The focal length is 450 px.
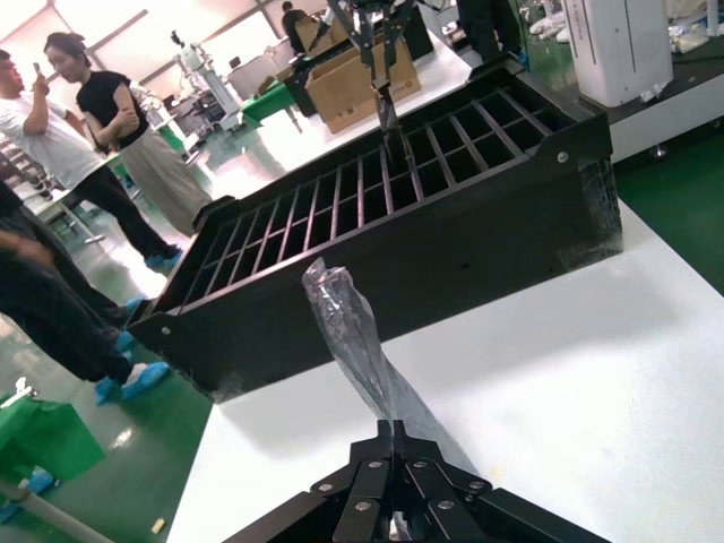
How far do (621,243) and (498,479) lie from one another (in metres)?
0.285

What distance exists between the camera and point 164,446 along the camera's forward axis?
5.928 ft

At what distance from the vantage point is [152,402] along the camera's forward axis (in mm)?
2104

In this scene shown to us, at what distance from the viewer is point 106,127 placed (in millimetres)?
2547

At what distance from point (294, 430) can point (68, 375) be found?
114.17 inches

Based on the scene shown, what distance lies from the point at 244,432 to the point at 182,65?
664.1cm

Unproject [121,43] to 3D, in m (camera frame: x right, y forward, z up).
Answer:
(-3.723, 6.856, 3.531)

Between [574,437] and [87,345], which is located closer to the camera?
[574,437]

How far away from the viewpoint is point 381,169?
0.677 meters

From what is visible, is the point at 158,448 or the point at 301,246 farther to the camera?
the point at 158,448

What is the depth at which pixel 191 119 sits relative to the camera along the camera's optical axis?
7.190 metres

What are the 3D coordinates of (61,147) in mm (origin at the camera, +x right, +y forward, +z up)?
(-1973, 2903, 806)

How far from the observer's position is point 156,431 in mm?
1906

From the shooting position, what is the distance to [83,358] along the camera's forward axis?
2.176 m

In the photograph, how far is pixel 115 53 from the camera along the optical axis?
692.1 centimetres

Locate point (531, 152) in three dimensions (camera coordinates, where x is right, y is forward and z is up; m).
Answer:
(0.164, 0.423, 0.112)

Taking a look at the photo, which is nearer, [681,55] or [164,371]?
[681,55]

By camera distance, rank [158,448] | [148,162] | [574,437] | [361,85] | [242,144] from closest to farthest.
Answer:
1. [574,437]
2. [361,85]
3. [158,448]
4. [148,162]
5. [242,144]

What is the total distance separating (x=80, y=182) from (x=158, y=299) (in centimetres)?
299.5

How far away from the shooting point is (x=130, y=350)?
2.632m

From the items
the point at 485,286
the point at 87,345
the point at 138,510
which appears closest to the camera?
the point at 485,286

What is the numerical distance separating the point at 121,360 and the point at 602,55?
8.186 feet

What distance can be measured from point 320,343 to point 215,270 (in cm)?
20.2
